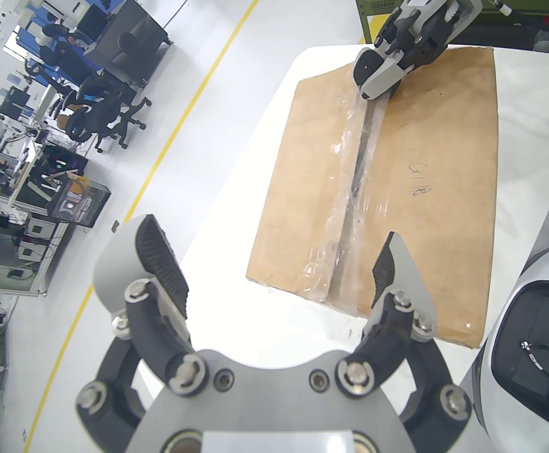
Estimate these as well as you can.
From this vantage point, how far off is the surface at (79,260)?
(1) 239 centimetres
(2) 490 centimetres
=> (1)
What's the depth of the surface at (59,274) in this frame?
(1) 259 centimetres
(2) 420 centimetres
=> (1)
Would you say the surface at (317,31) sits under 300 centimetres away from the camera?
(1) No
(2) Yes
=> (2)
What is the distance between the surface at (181,109) and the surface at (79,260), measured point to point?
(1) 337 centimetres
(2) 199 centimetres
=> (2)
Which one is farther, camera-wise: the surface at (205,47) or the surface at (216,81)?
(1) the surface at (216,81)
(2) the surface at (205,47)
=> (2)
Tell me the distance from the viewpoint to the surface at (45,340).
(1) 231 centimetres
(2) 128 centimetres
=> (1)
Checking: how far is the surface at (216,81) from the surface at (205,47)?
(1) 47 centimetres
(2) 72 centimetres
(3) 170 centimetres
(4) 111 centimetres
=> (2)
Can you tell how far the surface at (181,109) is from the camera?
(1) 322 centimetres
(2) 218 centimetres
=> (2)
